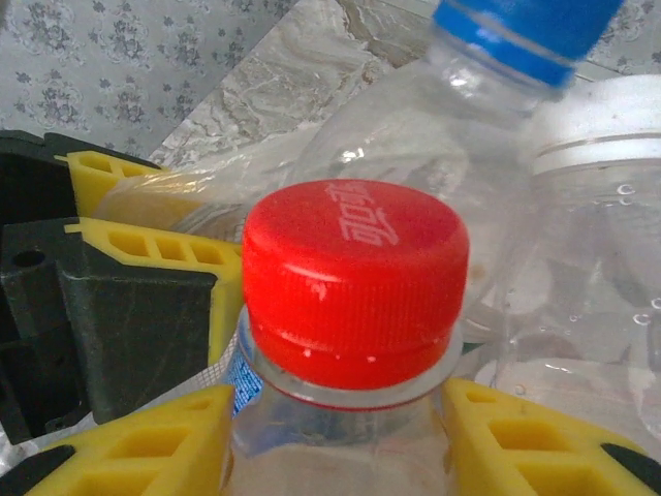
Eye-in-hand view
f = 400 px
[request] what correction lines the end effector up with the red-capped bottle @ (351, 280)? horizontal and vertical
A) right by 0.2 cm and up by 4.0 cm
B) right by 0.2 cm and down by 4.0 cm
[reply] A)
